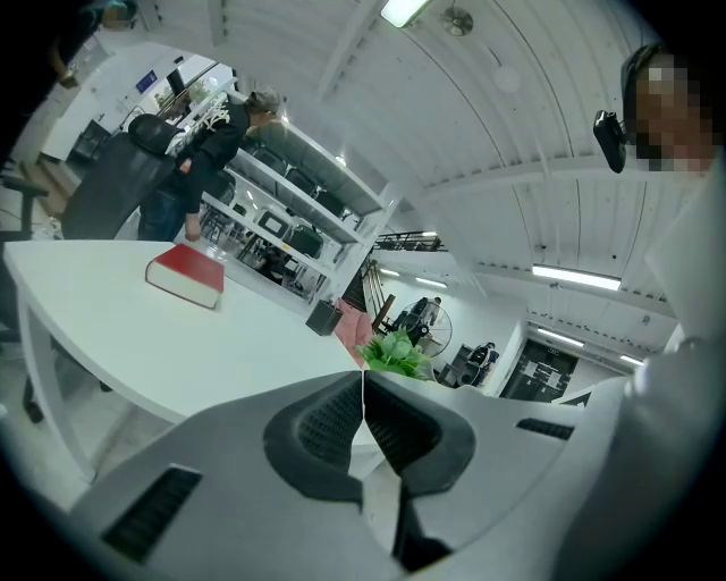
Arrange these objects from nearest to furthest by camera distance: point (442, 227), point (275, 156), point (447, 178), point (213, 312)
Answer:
point (213, 312) → point (275, 156) → point (447, 178) → point (442, 227)

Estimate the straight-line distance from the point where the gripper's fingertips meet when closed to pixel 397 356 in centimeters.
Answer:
24.3

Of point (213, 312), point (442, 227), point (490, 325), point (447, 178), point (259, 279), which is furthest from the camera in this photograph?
point (490, 325)

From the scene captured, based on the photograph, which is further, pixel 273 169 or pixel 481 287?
pixel 481 287

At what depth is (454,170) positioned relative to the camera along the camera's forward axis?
1.774 metres

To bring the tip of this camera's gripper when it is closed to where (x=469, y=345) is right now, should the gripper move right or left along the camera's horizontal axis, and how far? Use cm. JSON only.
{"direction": "right", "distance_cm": 256.3}

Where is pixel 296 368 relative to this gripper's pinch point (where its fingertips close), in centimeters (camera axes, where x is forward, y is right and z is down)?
(22.9, -15.1, 12.3)

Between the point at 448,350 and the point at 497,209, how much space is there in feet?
11.203

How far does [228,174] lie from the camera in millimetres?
1085

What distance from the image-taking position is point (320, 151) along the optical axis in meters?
1.218

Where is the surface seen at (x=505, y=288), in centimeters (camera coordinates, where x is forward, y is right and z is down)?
(323.9, 325.0, 3.8)

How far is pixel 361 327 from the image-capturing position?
212.1 cm

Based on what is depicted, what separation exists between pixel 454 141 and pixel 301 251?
2015 mm

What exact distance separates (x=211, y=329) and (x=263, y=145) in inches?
64.58

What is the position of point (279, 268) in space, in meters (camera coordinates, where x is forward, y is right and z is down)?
(2.608, -1.341, -0.305)

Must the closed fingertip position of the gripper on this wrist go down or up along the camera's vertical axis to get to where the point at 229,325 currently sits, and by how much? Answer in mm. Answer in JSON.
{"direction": "down", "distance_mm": 31}

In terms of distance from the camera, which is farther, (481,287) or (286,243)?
(481,287)

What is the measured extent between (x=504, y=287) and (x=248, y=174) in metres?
4.829

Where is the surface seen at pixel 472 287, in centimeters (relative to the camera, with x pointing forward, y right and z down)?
(417.4, 297.3, 1.4)

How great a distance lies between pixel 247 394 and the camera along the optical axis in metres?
0.191

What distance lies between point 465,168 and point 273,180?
2108 millimetres

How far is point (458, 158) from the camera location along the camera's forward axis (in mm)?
1574

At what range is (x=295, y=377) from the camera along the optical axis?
1.000 feet

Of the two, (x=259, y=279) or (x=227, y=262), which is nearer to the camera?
(x=227, y=262)

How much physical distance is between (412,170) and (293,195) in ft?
5.989

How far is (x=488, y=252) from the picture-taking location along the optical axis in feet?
9.091

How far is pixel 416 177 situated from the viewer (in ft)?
7.368
